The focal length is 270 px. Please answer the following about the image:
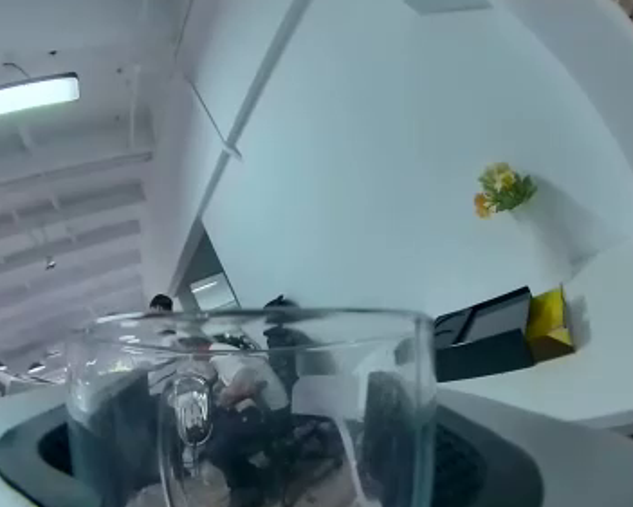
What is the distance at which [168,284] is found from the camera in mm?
4041

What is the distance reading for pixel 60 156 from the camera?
1891 millimetres

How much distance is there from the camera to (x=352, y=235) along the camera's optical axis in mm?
1223

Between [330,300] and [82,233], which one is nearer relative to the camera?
[330,300]

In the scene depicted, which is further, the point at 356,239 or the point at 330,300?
the point at 330,300

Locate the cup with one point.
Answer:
[251, 495]

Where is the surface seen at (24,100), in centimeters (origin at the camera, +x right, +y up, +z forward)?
(-174.8, 95.6, 91.7)

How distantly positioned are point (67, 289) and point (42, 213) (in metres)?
2.595

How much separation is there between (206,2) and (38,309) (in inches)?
253.10

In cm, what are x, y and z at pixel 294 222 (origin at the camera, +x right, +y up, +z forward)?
(-11.5, 16.6, 146.9)

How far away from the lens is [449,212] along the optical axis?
0.888 m

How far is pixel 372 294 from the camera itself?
4.122 feet

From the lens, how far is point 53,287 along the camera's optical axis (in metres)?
3.988

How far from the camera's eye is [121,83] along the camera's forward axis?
177.6cm

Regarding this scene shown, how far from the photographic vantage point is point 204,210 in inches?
88.71

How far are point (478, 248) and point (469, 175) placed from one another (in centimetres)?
23.0

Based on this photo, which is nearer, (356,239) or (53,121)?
(356,239)

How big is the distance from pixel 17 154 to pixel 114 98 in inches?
46.46
